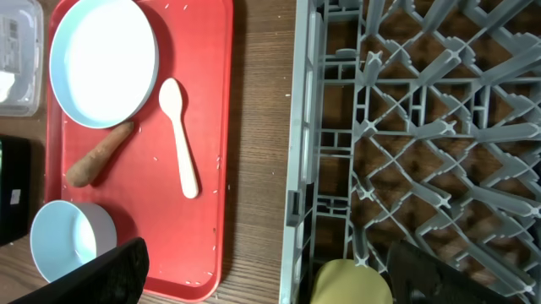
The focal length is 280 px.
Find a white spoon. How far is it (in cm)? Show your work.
Position in the image: (170, 91)
Endpoints: (166, 80), (195, 197)
Apparent size = sqrt((195 - 166)^2 + (197 - 80)^2) = 121 px
Real size ≈ 15.7 cm
Depth = focal length * real size / apparent size = 280 * 15.7 / 121 = 36.3 cm
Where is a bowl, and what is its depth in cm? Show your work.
Position in the image: (72, 230)
Endpoints: (31, 253), (106, 211)
Apparent size = sqrt((106 - 31)^2 + (253 - 211)^2) = 86 px
Real size ≈ 12.4 cm
Depth = focal length * real size / apparent size = 280 * 12.4 / 86 = 40.4 cm
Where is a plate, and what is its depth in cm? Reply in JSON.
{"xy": [104, 64], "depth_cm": 39.2}
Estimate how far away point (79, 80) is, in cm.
40.6
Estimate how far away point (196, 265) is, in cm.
35.6
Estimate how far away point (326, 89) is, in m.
0.30
